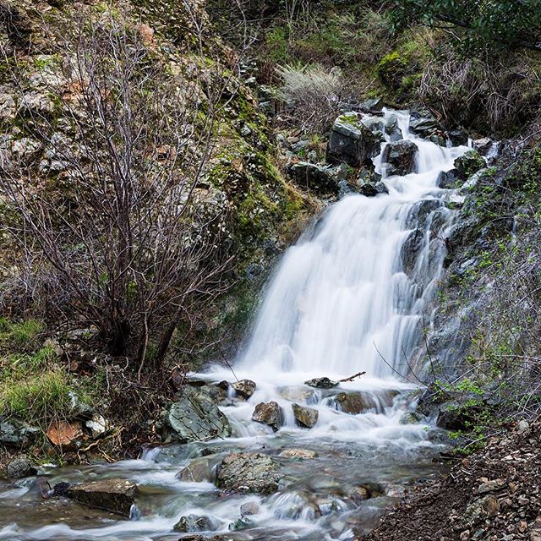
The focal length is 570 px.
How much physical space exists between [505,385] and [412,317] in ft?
11.5

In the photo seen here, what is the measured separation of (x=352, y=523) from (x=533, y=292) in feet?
8.33

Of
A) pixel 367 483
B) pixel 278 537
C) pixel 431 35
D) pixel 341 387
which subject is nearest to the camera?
pixel 278 537

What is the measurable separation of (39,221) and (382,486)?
374cm

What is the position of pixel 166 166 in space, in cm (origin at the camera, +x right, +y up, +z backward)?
(-104, 105, -568)

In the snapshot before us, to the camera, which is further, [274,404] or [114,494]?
[274,404]

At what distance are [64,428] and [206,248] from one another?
2.88 metres

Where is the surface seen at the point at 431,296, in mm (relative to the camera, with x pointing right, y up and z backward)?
(2207, -353, -7750)

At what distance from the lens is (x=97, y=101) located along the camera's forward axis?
5055 mm

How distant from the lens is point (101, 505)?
4.13 m

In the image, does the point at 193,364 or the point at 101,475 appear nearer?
the point at 101,475

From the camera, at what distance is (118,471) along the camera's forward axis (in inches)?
189

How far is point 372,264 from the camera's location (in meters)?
8.66

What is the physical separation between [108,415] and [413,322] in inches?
164

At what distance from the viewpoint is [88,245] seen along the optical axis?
5.28 metres

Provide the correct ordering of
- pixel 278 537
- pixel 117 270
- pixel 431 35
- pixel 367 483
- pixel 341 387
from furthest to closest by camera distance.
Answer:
1. pixel 431 35
2. pixel 341 387
3. pixel 117 270
4. pixel 367 483
5. pixel 278 537

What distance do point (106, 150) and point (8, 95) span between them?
293cm

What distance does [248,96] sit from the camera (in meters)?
10.9

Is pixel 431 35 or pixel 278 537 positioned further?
pixel 431 35

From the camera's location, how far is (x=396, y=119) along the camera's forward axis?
12.3 meters

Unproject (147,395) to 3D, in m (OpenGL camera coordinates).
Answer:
(-1.21, -1.23, -5.56)

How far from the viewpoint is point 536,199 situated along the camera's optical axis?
693 centimetres

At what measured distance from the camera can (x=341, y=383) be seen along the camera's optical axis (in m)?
6.96
